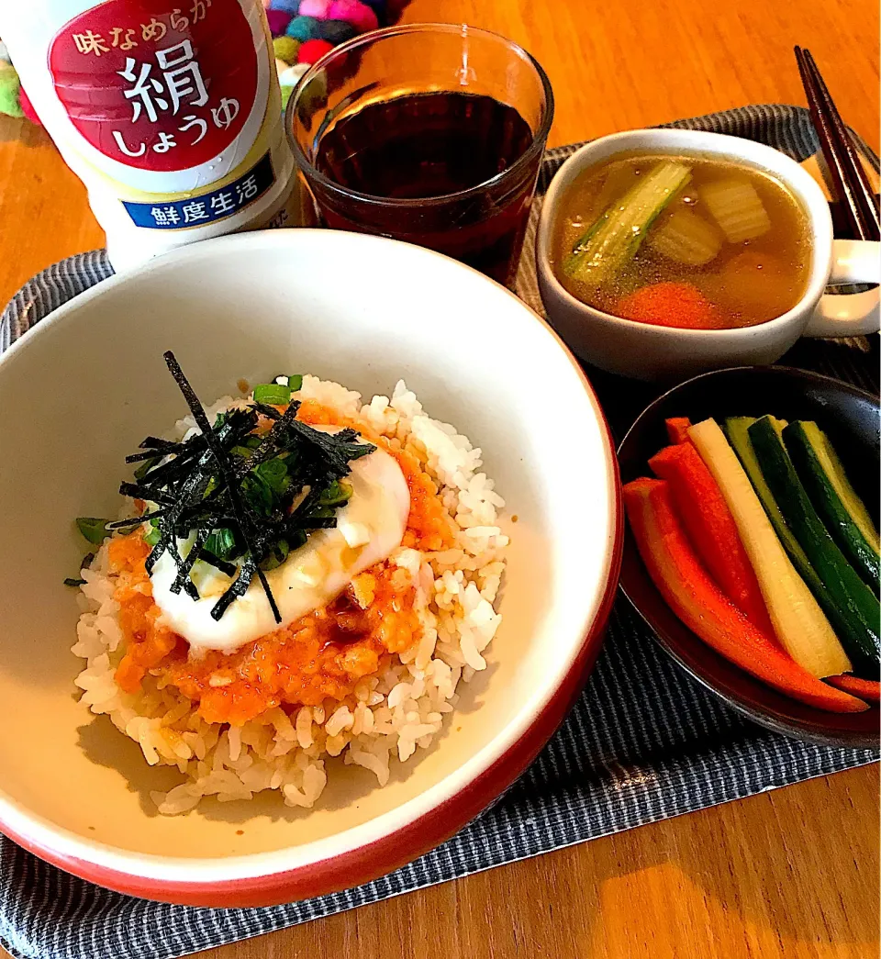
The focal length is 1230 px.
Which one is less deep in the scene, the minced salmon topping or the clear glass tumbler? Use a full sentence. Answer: Looking at the minced salmon topping and the clear glass tumbler, the camera sits closer to the minced salmon topping.
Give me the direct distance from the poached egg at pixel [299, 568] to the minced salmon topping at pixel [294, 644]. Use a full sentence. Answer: Measured in 3D, the distance from the poached egg at pixel [299, 568] to the minced salmon topping at pixel [294, 644] is 0.018 meters.
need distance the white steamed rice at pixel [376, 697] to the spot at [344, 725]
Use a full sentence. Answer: distance from the white steamed rice at pixel [376, 697] to the spot at [344, 725] is roughly 0.011 meters
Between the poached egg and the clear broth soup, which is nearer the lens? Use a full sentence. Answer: Checking the clear broth soup against the poached egg, the one with less depth is the poached egg.
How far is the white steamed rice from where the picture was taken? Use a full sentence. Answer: The white steamed rice sits 0.298 meters from the camera.
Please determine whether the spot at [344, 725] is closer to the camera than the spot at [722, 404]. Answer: Yes
